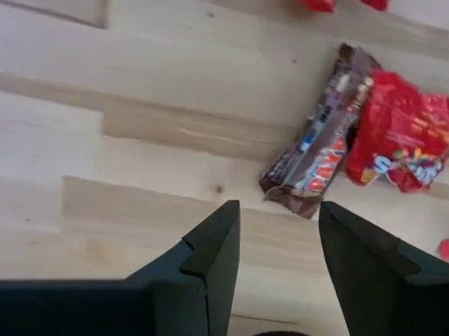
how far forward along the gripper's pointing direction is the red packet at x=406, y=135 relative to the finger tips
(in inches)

2.4 inches

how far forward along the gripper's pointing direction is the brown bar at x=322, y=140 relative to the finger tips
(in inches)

2.4 inches

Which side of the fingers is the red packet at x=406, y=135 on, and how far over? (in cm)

Right 6.7 centimetres

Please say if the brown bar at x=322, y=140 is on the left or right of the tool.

Right

